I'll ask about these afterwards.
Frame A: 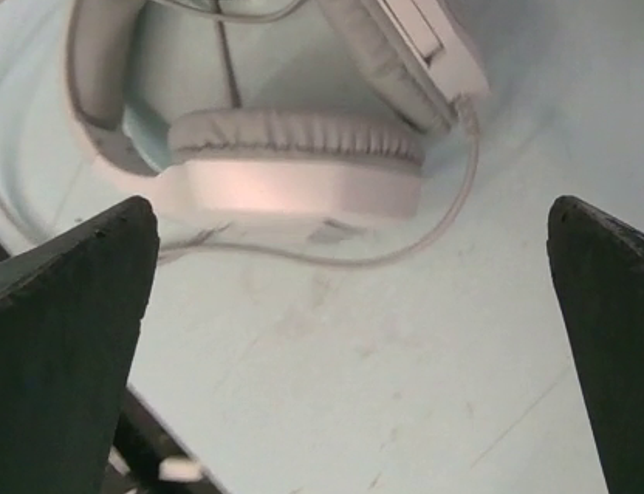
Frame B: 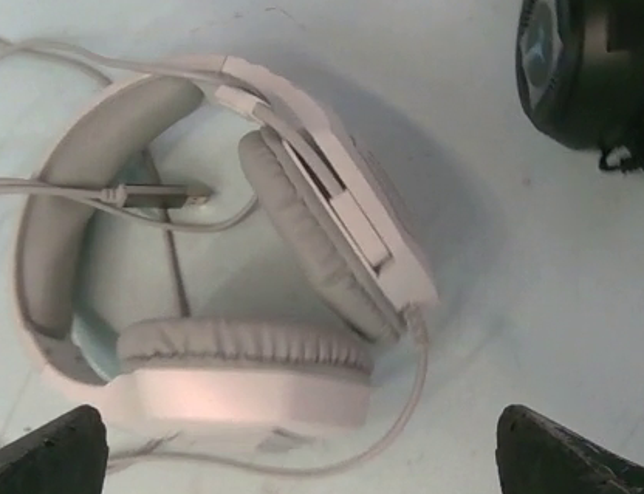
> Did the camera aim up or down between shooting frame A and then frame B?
up
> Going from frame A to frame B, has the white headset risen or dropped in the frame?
dropped
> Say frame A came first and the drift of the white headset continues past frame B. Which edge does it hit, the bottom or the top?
the bottom
